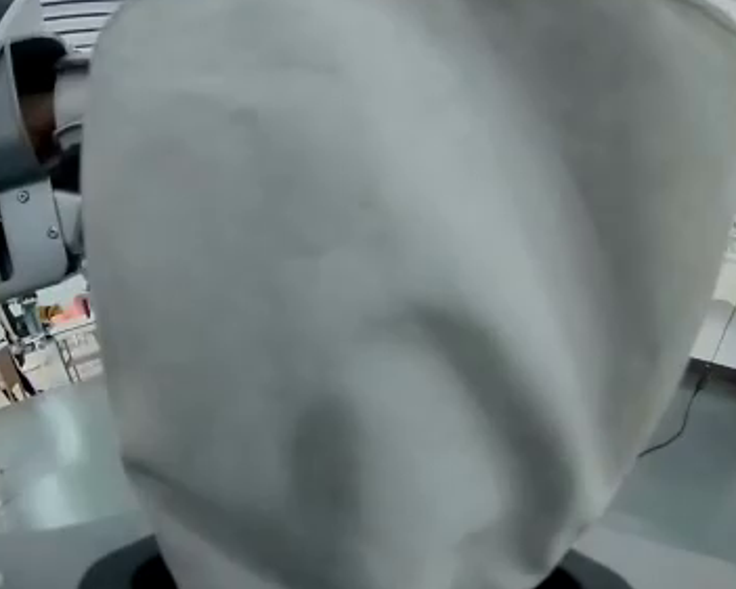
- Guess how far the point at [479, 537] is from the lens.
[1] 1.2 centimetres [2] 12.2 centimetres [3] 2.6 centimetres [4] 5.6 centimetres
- [4] 5.6 centimetres
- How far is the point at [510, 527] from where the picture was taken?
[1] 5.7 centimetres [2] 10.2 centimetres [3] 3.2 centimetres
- [1] 5.7 centimetres
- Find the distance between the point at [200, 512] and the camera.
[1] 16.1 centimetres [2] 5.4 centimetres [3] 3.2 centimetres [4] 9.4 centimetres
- [2] 5.4 centimetres
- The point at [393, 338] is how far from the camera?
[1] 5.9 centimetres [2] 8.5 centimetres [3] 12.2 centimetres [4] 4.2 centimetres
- [1] 5.9 centimetres
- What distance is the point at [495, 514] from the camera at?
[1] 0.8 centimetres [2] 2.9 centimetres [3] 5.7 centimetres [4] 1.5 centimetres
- [3] 5.7 centimetres
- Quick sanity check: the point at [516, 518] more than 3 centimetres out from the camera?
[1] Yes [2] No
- [1] Yes
